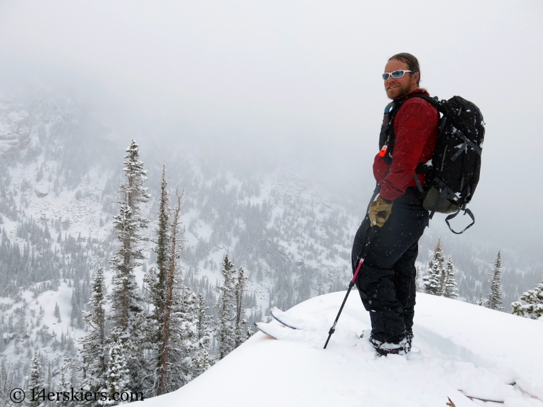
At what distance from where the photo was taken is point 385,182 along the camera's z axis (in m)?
2.79

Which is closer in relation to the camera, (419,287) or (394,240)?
(394,240)

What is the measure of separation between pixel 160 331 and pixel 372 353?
13847 millimetres

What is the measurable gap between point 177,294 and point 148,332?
268 centimetres

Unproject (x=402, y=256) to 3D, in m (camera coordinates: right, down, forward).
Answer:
(1.62, 0.65, 3.42)

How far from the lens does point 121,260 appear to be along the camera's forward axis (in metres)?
13.9

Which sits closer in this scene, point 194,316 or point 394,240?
point 394,240

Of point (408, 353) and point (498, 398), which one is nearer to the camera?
point (498, 398)

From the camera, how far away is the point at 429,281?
24.0 meters

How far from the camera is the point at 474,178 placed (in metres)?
2.76

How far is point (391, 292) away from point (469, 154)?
163 cm

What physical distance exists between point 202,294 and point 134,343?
1796cm

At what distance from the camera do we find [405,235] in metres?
3.04

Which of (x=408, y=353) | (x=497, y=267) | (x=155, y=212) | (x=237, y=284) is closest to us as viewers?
(x=408, y=353)

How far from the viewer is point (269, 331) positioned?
345 cm

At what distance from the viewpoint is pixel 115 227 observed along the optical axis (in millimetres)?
13320

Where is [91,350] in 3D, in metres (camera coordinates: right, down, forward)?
(-10.23, 8.34, 15.73)

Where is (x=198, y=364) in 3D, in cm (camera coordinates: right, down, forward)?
(-521, 1151, 1980)

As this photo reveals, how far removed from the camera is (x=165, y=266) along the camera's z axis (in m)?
14.2

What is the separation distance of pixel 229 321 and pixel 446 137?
83.0 feet

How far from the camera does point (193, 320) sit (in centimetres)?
1574

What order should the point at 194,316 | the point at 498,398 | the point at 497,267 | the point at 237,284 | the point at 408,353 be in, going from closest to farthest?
the point at 498,398 < the point at 408,353 < the point at 194,316 < the point at 237,284 < the point at 497,267

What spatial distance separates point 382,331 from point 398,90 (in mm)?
2668
